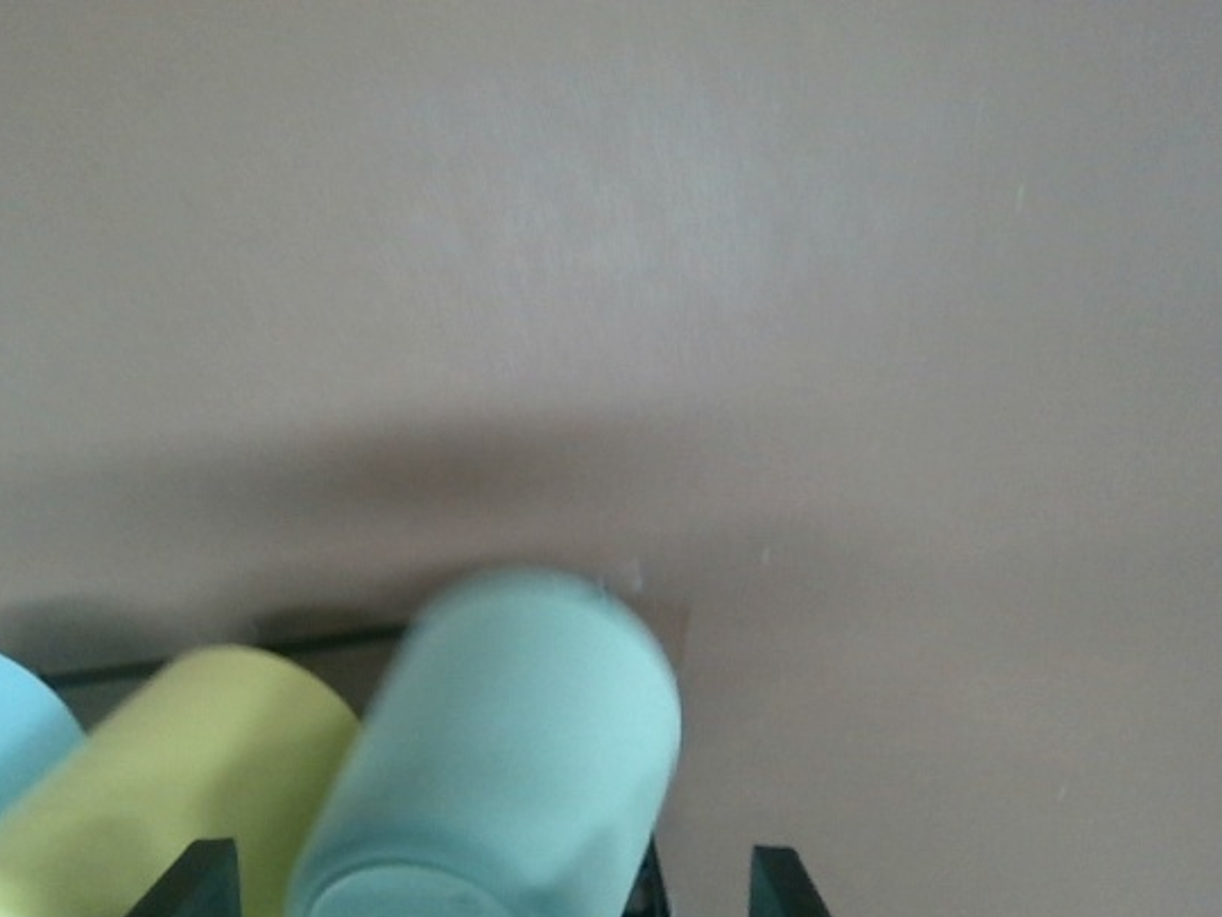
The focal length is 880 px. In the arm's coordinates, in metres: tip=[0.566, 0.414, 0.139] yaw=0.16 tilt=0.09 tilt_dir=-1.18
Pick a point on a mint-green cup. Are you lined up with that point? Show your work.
Mint-green cup: at (489, 813)
Where the gripper would land: (502, 865)
Offset right in the image ~ -0.002 m
Offset up in the image ~ 0.011 m
Image right, in the arm's axes = (cos(yaw), sin(yaw)) = (cos(0.16), sin(0.16)) = (0.987, 0.159)
Image up, in the arm's axes = (-sin(yaw), cos(yaw)) = (-0.159, 0.987)
Move = offset right * image right + offset up * image up = -0.002 * (0.987, 0.159) + 0.011 * (-0.159, 0.987) = (-0.004, 0.011) m
Target = tip + move = (0.566, 0.414) + (-0.004, 0.011) = (0.562, 0.425) m
Distance to move = sqrt((-0.004)**2 + 0.011**2) = 0.012 m
Lined up (within 0.02 m)? 0.012 < 0.02, so yes
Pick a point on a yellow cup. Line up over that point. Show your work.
Yellow cup: at (125, 795)
Where the gripper would land: (502, 865)
Offset right in the image ~ -0.076 m
Offset up in the image ~ 0.009 m
Image right, in the arm's axes = (cos(yaw), sin(yaw)) = (cos(0.16), sin(0.16)) = (0.987, 0.159)
Image up, in the arm's axes = (-sin(yaw), cos(yaw)) = (-0.159, 0.987)
Move = offset right * image right + offset up * image up = -0.076 * (0.987, 0.159) + 0.009 * (-0.159, 0.987) = (-0.076, -0.003) m
Target = tip + move = (0.566, 0.414) + (-0.076, -0.003) = (0.490, 0.411) m
Distance to move = sqrt((-0.076)**2 + (-0.003)**2) = 0.076 m
Already lined up (within 0.02 m)? 0.076 >= 0.02, so no
